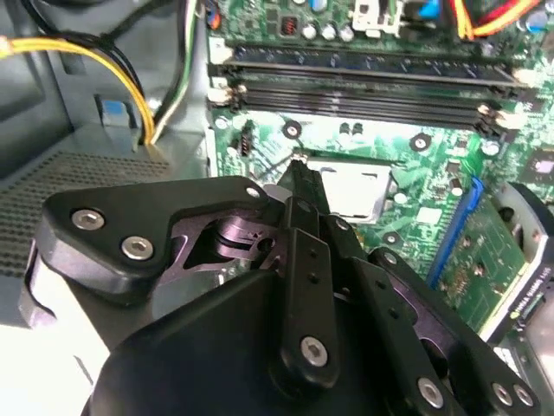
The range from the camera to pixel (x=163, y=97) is 0.218m.
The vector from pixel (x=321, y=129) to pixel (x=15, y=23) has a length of 0.184m.
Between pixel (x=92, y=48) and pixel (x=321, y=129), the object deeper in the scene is pixel (x=321, y=129).
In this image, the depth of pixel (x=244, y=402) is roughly 0.056m.
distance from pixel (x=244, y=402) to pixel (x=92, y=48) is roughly 0.155m
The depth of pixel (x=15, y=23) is 0.192m.
